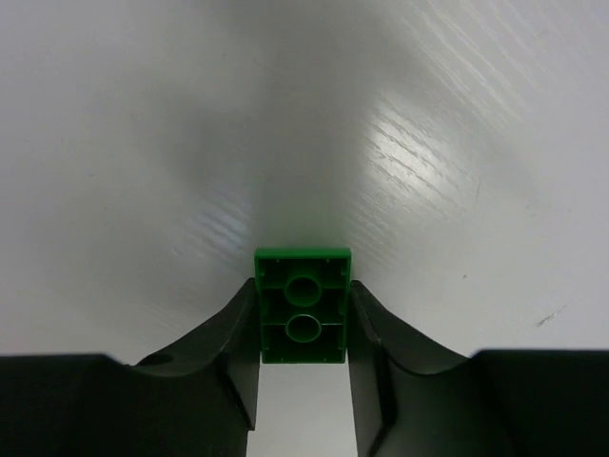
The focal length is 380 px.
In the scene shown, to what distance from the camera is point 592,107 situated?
12.1 cm

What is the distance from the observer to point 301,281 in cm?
13.8

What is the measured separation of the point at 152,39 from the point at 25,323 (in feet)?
0.43

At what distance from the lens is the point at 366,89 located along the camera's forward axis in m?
0.12

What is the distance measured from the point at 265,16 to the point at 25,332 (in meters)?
0.16

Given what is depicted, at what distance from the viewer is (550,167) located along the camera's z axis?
13.0 cm

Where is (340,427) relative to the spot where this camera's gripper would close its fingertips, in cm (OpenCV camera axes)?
(1.8, 7.9, 4.3)

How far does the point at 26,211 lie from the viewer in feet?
0.45

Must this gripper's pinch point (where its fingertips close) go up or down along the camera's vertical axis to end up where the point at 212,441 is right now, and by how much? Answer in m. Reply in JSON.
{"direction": "down", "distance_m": 0.017}

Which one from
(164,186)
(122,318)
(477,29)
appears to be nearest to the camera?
(477,29)

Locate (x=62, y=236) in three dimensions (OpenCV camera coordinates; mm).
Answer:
(-95, 1, 141)

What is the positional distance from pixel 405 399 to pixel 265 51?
0.334ft

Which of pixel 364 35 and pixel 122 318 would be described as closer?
pixel 364 35

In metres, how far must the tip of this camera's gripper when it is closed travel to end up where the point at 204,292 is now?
0.04

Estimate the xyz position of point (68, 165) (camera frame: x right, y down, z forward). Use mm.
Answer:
(-84, -23, 128)

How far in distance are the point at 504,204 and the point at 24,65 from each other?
166 mm

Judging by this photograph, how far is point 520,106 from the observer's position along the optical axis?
0.396ft

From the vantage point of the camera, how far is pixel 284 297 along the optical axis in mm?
140

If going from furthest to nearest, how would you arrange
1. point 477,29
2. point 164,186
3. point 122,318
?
1. point 122,318
2. point 164,186
3. point 477,29

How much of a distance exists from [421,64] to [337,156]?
0.04m

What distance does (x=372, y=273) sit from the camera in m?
0.15

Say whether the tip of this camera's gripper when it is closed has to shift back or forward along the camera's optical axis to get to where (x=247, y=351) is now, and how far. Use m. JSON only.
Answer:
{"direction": "back", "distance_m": 0.046}

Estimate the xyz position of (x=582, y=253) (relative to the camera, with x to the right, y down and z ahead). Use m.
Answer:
(0.107, 0.008, 0.146)

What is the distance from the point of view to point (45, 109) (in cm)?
12.0

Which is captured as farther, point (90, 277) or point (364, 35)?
point (90, 277)

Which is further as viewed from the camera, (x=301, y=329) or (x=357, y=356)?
(x=301, y=329)

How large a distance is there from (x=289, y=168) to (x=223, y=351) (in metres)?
0.07
